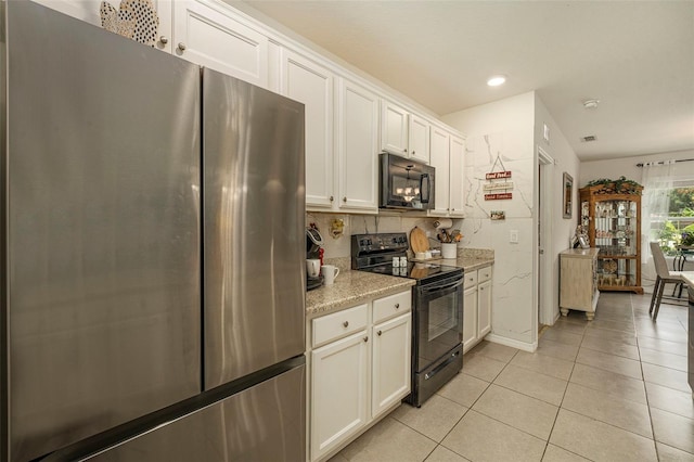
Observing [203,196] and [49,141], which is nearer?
[49,141]

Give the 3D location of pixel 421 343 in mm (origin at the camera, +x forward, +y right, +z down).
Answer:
(2074, 522, 789)

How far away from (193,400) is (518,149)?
3.40 metres

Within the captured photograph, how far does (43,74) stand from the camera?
681 millimetres

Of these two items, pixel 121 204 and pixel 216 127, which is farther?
pixel 216 127

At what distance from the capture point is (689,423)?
6.33 feet

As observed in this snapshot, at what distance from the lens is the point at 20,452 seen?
0.67 m

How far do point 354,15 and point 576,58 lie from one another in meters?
1.90

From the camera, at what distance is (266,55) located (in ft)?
5.13

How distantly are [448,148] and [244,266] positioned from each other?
2.73 metres

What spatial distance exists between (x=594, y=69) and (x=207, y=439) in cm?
375

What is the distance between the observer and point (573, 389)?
7.64 ft

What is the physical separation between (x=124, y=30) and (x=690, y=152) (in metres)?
8.22

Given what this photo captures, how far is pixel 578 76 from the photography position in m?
2.72

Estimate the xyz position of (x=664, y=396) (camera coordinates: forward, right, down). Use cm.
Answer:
(224, 240, 125)

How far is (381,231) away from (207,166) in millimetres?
2017

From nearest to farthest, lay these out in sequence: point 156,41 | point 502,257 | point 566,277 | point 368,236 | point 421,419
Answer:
point 156,41
point 421,419
point 368,236
point 502,257
point 566,277

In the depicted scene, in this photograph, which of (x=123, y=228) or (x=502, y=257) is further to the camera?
(x=502, y=257)

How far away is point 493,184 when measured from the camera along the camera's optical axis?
324cm

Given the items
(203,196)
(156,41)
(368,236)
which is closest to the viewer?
(203,196)

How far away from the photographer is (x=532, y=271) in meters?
3.01

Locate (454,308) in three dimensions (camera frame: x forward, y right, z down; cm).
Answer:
(247, 91, 65)

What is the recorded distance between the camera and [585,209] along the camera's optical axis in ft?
19.3
